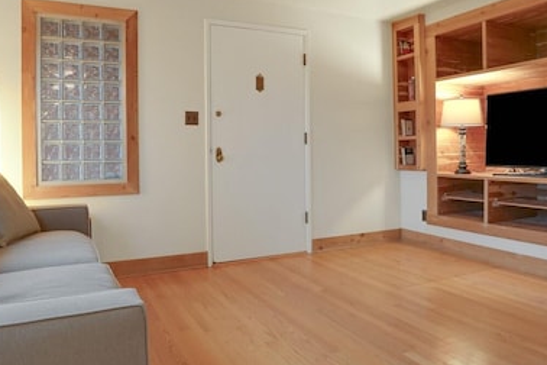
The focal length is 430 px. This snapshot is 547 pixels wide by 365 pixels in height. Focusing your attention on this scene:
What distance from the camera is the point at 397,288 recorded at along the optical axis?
2.89 metres

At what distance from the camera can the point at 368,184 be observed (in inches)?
167

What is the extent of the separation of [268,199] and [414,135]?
1607 mm

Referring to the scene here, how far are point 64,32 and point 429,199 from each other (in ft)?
11.0

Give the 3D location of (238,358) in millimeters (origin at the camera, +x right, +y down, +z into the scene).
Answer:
(-157, 781, 1984)

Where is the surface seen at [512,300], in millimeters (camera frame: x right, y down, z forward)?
(1461, 712, 2648)

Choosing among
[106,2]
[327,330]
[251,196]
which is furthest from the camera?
[251,196]

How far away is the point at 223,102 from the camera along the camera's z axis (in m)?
3.53

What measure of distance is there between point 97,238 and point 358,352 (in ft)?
6.84

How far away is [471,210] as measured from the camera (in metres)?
4.05

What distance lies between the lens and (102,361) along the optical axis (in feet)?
2.99

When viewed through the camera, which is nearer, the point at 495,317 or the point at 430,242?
the point at 495,317

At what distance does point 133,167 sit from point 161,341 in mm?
1484

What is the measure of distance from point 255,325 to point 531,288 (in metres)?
1.88

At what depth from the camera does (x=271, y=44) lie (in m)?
3.68

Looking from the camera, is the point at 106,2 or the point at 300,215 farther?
the point at 300,215

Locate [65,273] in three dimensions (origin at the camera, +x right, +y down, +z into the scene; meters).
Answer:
(-0.78, 0.34, 1.67)

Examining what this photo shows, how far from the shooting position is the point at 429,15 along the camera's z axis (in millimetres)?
3905

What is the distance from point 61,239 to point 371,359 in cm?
161

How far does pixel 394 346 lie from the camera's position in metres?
2.06

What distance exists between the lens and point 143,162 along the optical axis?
330cm

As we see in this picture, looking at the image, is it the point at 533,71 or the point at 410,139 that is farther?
the point at 410,139

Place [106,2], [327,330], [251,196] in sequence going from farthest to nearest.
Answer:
[251,196]
[106,2]
[327,330]
